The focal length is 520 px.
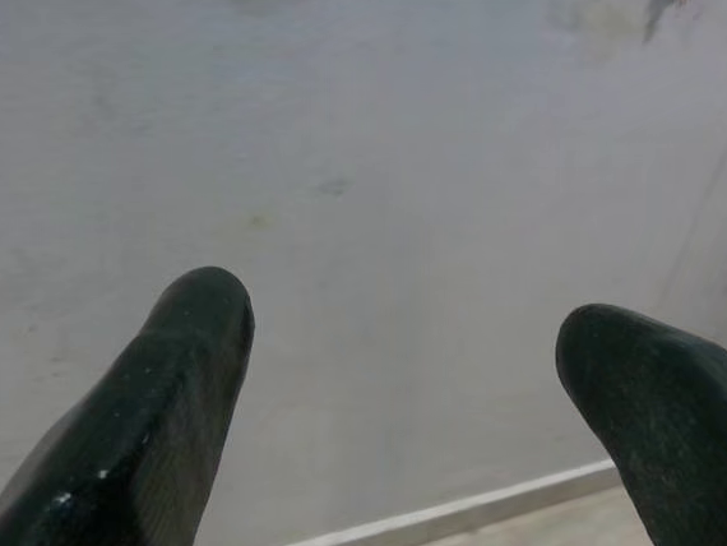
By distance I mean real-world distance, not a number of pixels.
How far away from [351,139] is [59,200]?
0.755ft

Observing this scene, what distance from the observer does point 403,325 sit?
0.57 m

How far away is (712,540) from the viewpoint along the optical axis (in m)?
0.06

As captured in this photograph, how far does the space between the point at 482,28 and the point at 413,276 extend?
0.24 meters

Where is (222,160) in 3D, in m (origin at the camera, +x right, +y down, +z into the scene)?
(-0.111, -0.089, 0.414)

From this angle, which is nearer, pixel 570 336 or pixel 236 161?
pixel 570 336

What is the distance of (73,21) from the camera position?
33.4 cm

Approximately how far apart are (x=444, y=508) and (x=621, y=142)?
2.100ft

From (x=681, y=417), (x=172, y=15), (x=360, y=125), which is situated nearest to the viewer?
(x=681, y=417)

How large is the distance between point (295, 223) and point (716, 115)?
463 mm

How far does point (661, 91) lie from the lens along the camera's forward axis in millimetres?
502

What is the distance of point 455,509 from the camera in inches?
33.88

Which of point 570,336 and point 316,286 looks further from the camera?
point 316,286

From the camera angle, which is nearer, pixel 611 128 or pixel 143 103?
pixel 143 103

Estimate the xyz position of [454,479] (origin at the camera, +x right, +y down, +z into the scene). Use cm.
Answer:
(14.7, 33.1, 81.8)

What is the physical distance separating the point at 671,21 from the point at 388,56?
273 mm

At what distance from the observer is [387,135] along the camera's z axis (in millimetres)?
443

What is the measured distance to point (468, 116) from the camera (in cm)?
45.4

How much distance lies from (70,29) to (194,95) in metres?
0.08

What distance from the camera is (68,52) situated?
0.34 metres

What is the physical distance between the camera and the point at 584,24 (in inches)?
17.25

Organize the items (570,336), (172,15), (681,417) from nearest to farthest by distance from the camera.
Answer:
(681,417) → (570,336) → (172,15)

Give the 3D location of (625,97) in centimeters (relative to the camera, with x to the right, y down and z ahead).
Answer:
(25.4, -17.0, 49.3)
